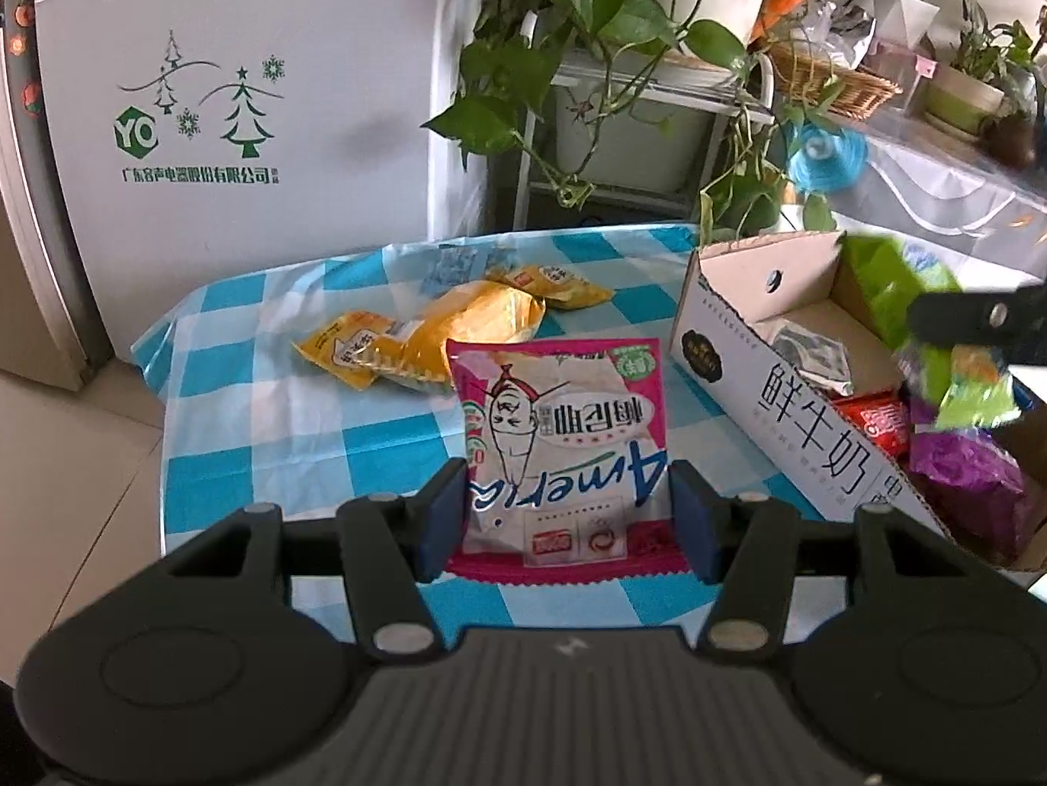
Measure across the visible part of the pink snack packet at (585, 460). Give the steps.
Actual size ≈ 4.7 cm
Endpoints: (468, 462), (667, 460)
Apparent size = √((667 - 468)² + (462 - 460)²) = 199 px
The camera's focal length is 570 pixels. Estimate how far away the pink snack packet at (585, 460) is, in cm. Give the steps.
Depth = focal length × actual size / apparent size = 570 × 4.7 / 199 = 13.5 cm
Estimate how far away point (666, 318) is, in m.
0.458
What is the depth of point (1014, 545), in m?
0.243
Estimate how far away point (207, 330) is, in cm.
37.3
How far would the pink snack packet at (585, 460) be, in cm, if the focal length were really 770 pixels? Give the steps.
Depth = focal length × actual size / apparent size = 770 × 4.7 / 199 = 18.2 cm
